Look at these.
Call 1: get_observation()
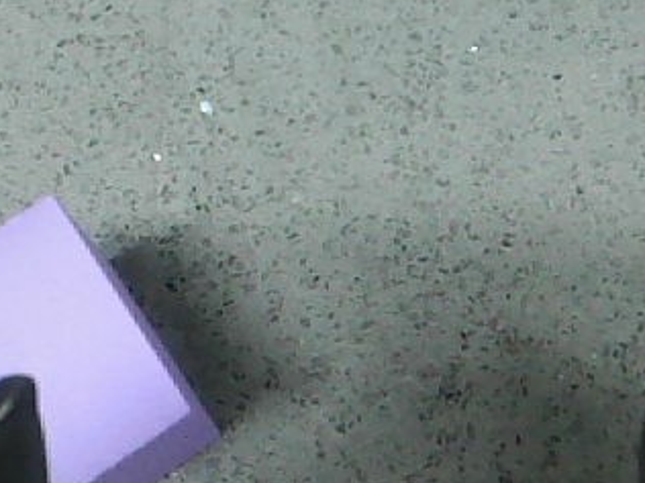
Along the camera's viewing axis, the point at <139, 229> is eleven inches out.
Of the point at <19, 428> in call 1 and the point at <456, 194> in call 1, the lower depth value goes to the point at <19, 428> in call 1.
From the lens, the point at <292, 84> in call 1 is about twelve inches away.
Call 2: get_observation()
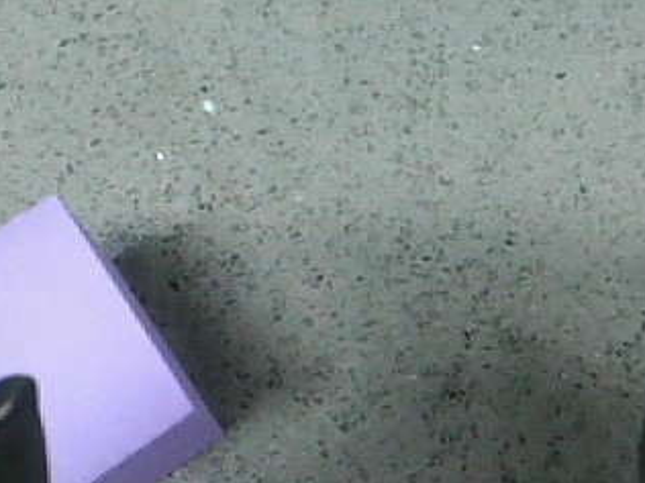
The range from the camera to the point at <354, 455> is eleven inches.
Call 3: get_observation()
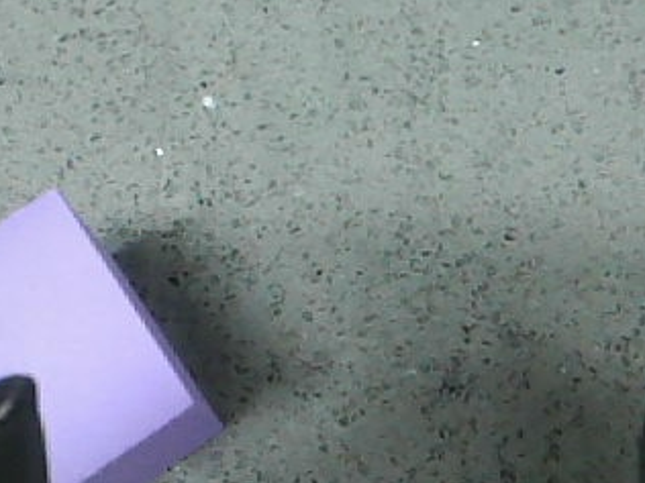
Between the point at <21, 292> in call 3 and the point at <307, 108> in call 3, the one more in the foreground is the point at <21, 292> in call 3.
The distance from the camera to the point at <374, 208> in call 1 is eleven inches.
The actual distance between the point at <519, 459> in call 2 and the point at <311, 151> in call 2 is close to four inches.
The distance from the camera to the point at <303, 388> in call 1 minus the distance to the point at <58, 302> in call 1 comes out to two inches.
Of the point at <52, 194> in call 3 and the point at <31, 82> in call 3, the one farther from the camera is the point at <31, 82> in call 3.
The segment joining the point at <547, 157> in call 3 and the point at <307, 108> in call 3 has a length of three inches.
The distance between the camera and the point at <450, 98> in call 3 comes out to twelve inches.
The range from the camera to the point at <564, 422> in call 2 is eleven inches.
